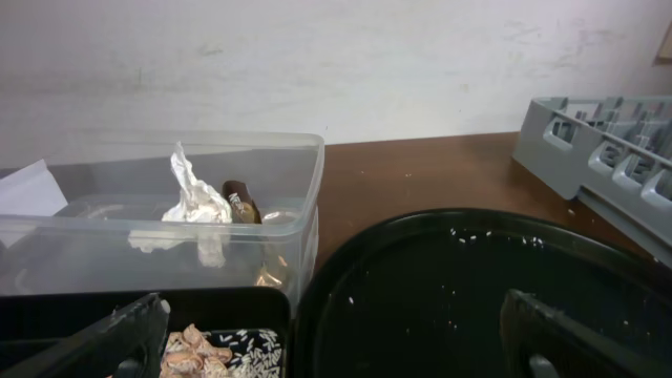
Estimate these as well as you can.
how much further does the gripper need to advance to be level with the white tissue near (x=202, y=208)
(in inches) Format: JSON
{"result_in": 9}
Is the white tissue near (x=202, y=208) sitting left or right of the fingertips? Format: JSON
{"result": "left"}
